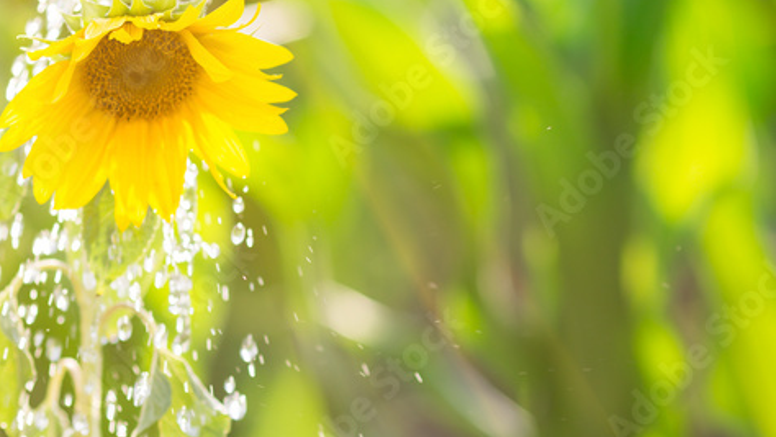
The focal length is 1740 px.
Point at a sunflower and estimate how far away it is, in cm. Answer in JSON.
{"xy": [143, 103], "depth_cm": 57.1}
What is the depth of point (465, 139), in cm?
95.4
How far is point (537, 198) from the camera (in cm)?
89.4
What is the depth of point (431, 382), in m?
0.923
